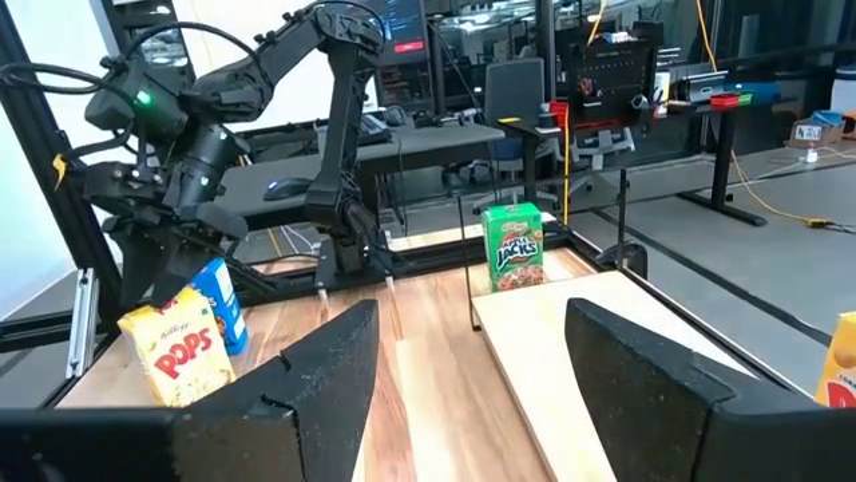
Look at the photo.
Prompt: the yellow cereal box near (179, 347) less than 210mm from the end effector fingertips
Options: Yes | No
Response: No

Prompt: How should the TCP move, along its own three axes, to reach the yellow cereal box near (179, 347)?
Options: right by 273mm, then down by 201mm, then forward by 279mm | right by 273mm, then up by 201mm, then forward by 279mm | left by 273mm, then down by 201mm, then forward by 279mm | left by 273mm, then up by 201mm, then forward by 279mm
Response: left by 273mm, then down by 201mm, then forward by 279mm

